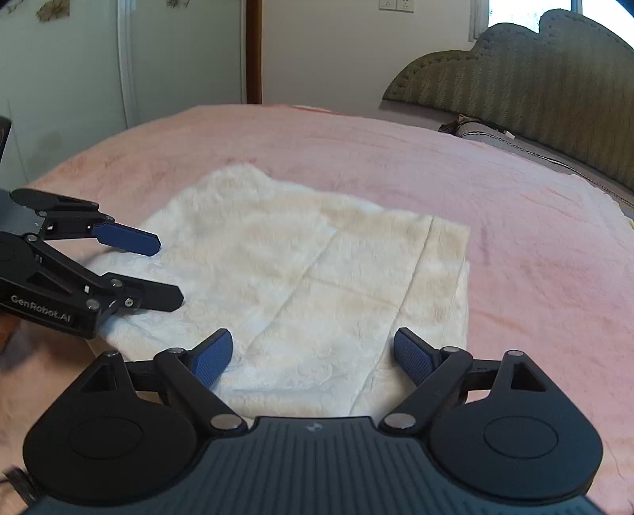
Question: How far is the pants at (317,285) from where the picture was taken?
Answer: 18.6 centimeters

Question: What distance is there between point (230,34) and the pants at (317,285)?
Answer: 162.6 centimeters

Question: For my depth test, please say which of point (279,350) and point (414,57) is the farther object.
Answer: point (414,57)

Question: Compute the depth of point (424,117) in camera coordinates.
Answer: 122.5 centimeters

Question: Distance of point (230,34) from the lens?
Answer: 115.4 centimeters

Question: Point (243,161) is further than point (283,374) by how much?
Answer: 29.8 centimeters

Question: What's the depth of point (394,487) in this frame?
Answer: 4.0 centimeters

